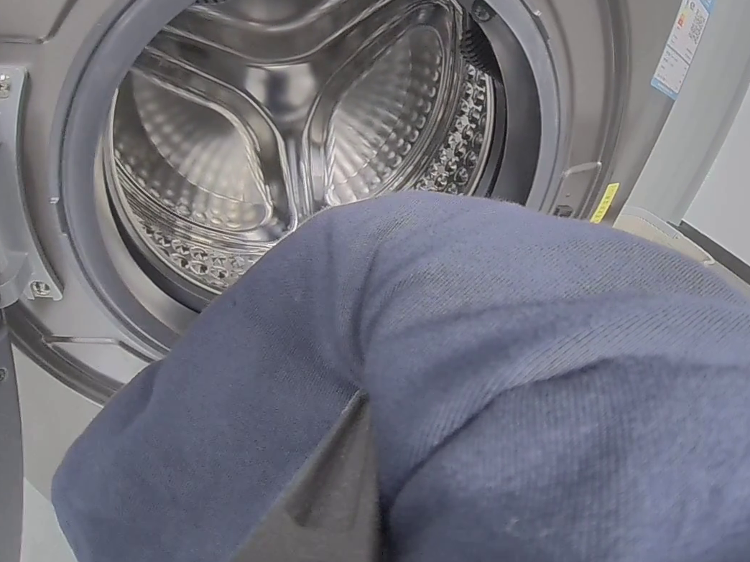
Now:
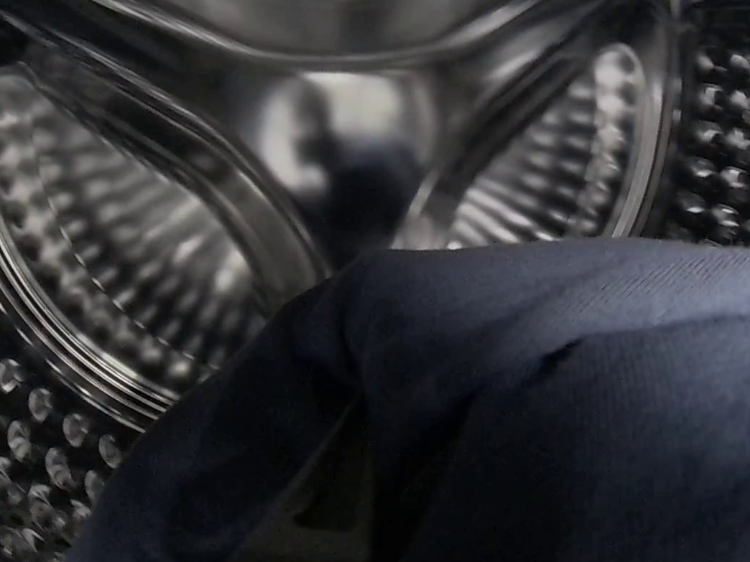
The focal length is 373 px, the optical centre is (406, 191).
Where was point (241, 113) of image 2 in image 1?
[241, 78]
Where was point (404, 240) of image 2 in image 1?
[309, 123]
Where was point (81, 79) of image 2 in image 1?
[168, 69]
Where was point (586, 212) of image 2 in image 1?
[405, 109]
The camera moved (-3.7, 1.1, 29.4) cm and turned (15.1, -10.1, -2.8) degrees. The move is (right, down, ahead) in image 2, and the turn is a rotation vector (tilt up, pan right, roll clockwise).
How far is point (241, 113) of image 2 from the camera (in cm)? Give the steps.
Match in image 1: (241, 78)
Lens distortion: too large to triangulate
Depth by eye ≈ 16.2 cm
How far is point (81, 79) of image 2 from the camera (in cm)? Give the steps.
Match in image 1: (168, 69)
Lens distortion: too large to triangulate
Depth by eye ≈ 14.2 cm
